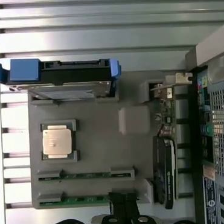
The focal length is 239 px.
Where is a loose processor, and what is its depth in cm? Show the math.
Pixel: (58, 142)
Edges: (58, 125), (58, 157)
Size in the image = 157 - 125 = 32 px
Actual size: about 4.9 cm
Depth = focal length * actual size / size in the image = 239 * 4.9 / 32 = 36.6 cm
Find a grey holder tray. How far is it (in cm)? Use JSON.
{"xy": [93, 146], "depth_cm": 36.9}
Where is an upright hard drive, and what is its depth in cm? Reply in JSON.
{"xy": [66, 80], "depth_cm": 22.5}
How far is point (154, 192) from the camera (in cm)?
34.1
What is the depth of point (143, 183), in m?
0.369
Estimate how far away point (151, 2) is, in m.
0.390
